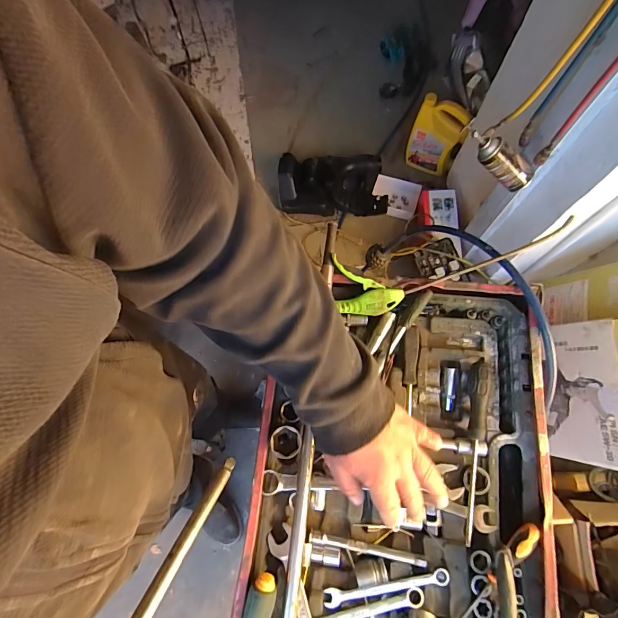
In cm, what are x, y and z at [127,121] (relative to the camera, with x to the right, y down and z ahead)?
(-9.7, -10.1, 20.1)

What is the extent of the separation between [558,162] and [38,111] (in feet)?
3.207

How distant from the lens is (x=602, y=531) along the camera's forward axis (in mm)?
1016

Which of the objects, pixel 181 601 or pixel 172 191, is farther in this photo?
pixel 181 601

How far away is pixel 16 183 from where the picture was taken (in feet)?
0.545

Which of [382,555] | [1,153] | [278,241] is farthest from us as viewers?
[382,555]

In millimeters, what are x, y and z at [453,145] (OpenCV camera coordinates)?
(527, -595, 1359)

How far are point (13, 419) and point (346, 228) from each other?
4.421ft

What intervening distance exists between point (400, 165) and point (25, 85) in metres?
1.516

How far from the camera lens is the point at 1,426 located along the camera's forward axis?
0.154m

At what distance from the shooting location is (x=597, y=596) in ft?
2.807

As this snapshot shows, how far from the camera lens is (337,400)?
0.371 meters

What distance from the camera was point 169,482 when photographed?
41.5 centimetres

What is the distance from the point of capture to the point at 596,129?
725mm

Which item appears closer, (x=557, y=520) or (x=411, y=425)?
(x=411, y=425)

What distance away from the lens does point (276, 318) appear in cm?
32.7

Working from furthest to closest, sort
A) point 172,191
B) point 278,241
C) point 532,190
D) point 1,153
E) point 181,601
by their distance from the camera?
point 181,601 > point 532,190 > point 278,241 > point 172,191 > point 1,153

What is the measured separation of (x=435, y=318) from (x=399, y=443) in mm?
222

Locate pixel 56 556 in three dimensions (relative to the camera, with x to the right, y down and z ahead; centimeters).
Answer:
(-15.8, 15.4, 23.3)

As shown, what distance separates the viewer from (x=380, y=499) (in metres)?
0.408

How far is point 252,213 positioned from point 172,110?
8.2 cm

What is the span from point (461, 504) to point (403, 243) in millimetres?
900

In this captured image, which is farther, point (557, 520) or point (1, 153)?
point (557, 520)
